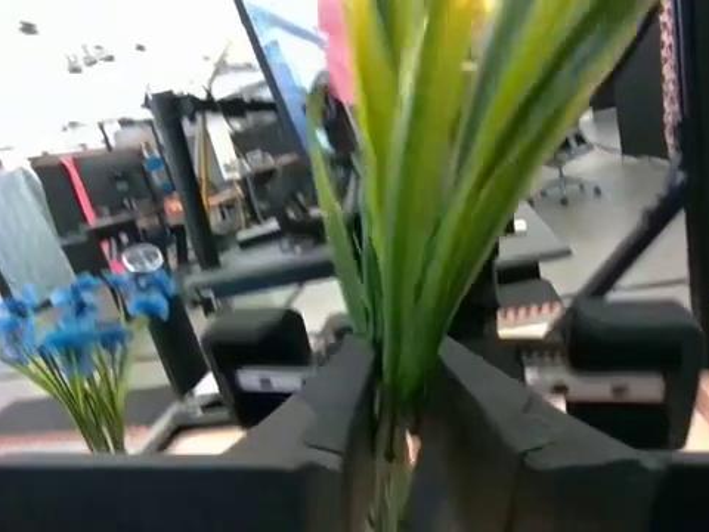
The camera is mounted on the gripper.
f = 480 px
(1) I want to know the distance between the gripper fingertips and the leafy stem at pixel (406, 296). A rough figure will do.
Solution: ~0.02 m
